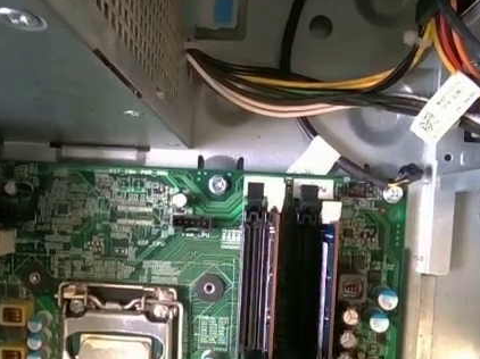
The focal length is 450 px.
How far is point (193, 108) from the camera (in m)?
0.19
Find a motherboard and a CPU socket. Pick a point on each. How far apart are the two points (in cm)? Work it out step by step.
Motherboard: at (49, 297), depth ~ 19.1 cm
CPU socket: at (123, 328), depth ~ 18.7 cm
Gap across the image ~ 3.5 cm
Depth gap = 19.1 - 18.7 = 0.4 cm
Total distance = sqrt(gap across the image**2 + depth gap**2) = sqrt(3.5**2 + 0.4**2) = 3.5 cm
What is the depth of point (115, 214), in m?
0.19
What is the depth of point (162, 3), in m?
0.12
